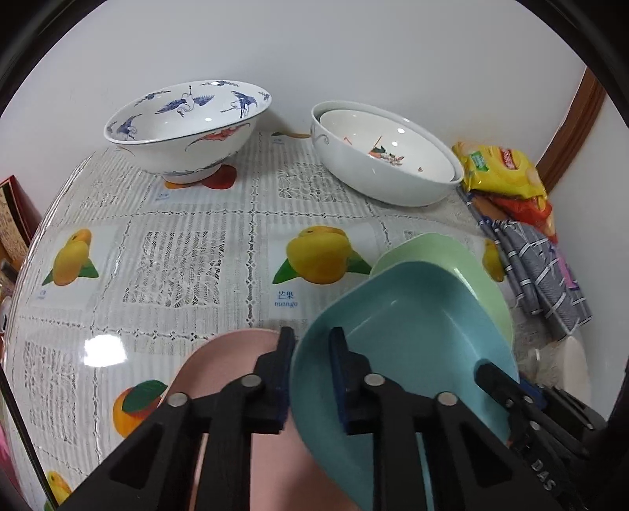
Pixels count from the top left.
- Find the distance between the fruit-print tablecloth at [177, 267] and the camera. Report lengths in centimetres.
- Somewhere near 17.0 cm.
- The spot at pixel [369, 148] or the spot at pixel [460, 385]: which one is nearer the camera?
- The spot at pixel [460, 385] is closest.
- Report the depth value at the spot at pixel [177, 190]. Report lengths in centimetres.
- Estimated at 21.5 cm.
